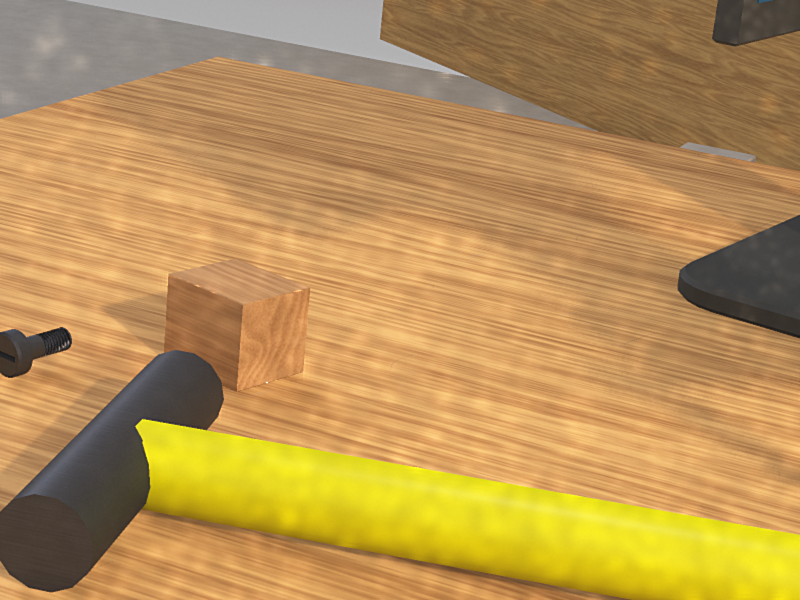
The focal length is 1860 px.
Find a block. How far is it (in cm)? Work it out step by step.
Pixel: (238, 321)
Edges: (166, 321), (306, 329)
Size in the image = √((306 − 166)² + (329 − 321)²) = 140 px
Actual size ≈ 4.7 cm
Distance from the camera = focal length × actual size / size in the image = 1860 × 4.7 / 140 = 62.4 cm
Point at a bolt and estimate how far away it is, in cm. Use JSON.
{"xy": [29, 349], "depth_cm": 59.5}
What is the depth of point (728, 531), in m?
0.483
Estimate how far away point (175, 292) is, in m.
0.618
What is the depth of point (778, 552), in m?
0.478
